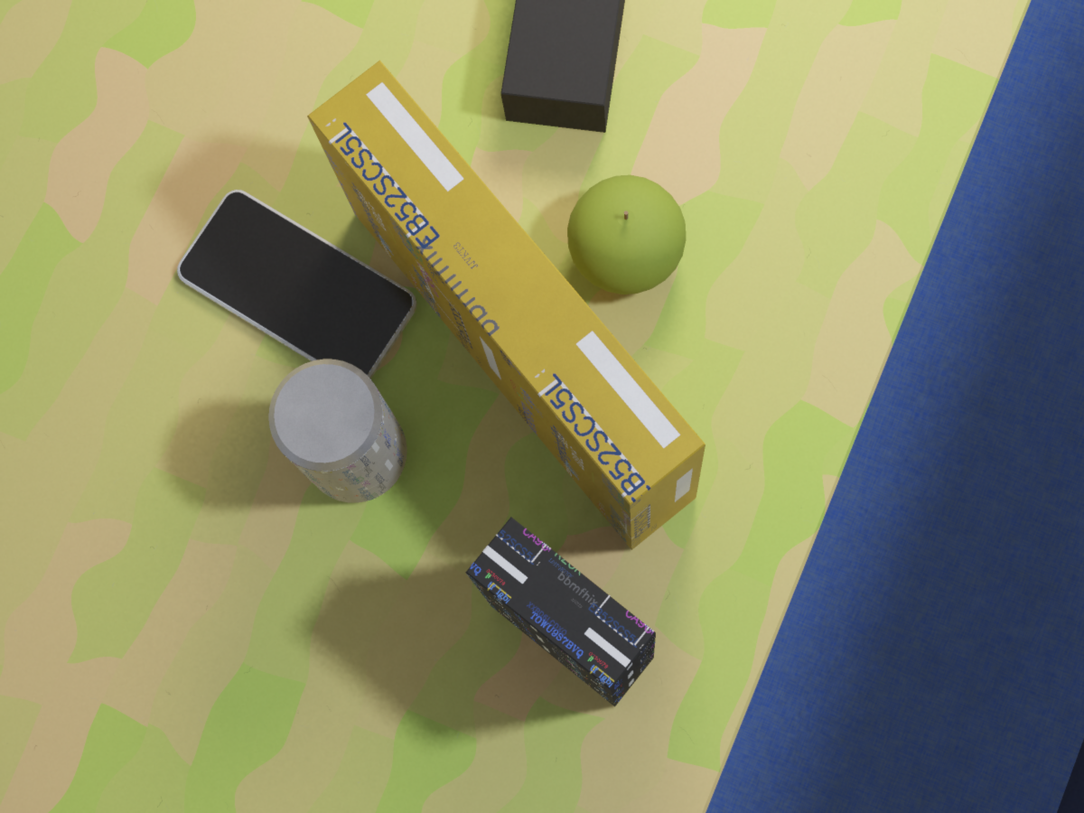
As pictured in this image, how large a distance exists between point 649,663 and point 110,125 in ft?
1.66

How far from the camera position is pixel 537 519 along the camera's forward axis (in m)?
1.16

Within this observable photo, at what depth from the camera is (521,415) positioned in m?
1.16

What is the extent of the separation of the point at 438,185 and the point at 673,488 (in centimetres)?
21.5

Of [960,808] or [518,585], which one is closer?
[518,585]

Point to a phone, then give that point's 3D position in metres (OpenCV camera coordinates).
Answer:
(295,285), at (-0.160, -0.079, 1.189)

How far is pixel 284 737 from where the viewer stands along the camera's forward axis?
3.725ft

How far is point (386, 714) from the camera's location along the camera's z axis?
3.724 ft

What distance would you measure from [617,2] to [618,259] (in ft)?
0.58

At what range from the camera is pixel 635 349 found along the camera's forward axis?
117.6 centimetres

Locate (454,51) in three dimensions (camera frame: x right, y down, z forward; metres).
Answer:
(-0.058, -0.238, 1.226)

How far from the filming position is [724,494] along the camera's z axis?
1.15 metres

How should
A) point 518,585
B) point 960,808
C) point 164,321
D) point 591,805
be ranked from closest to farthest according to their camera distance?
point 518,585
point 591,805
point 164,321
point 960,808

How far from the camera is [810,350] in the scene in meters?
1.17

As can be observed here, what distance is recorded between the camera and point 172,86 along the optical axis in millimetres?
1232

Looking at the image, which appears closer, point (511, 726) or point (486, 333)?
point (486, 333)

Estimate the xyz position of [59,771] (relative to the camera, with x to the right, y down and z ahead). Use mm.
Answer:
(-300, 227, 1138)

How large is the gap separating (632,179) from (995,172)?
100.0 centimetres
